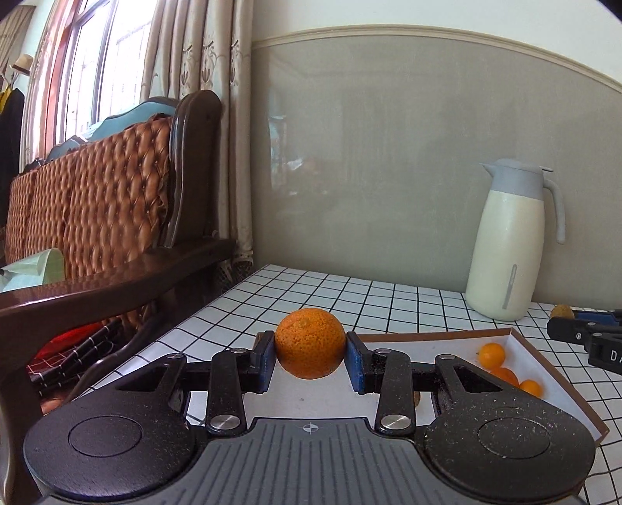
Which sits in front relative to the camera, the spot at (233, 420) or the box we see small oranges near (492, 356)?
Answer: the spot at (233, 420)
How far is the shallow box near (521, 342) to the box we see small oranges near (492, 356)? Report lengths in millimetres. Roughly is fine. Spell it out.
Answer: forty-nine millimetres
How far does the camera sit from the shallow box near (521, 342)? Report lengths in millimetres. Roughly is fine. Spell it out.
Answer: two hundred ninety-four millimetres
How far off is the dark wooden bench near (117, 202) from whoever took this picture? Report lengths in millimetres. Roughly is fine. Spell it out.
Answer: five hundred fifty-one millimetres
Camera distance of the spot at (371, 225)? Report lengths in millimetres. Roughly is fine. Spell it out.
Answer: six hundred five millimetres
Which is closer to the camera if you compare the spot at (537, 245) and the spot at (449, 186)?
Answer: the spot at (537, 245)
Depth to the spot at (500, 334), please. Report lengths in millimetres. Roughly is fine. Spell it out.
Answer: three hundred nineteen millimetres
